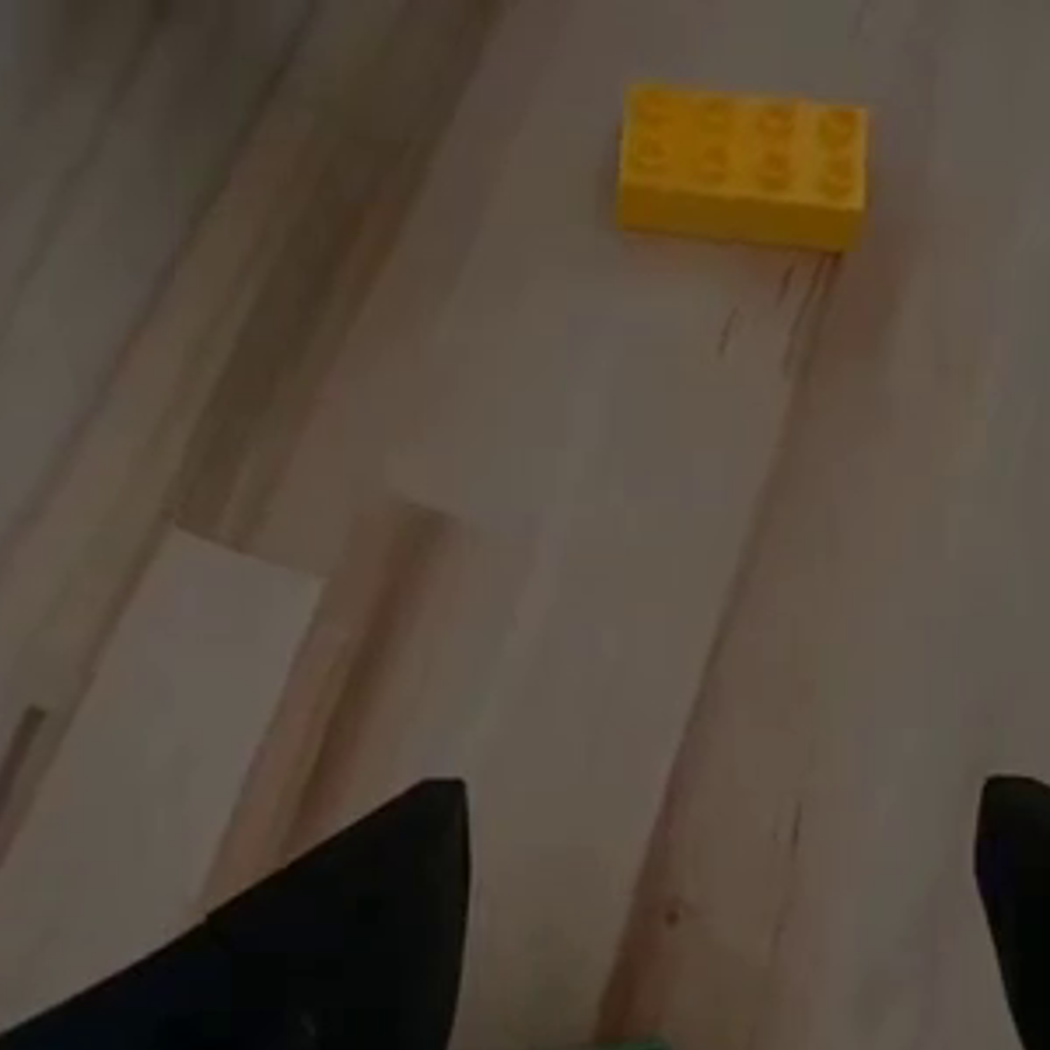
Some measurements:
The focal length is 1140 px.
(1) What's the minimum gripper opening that fits around the small yellow-orange block at (743, 162)? (in inches)
Solution: 1.4
(2) What is the true length of the small yellow-orange block at (743, 162), not its size in pixels? (in inches)
Solution: 2.5
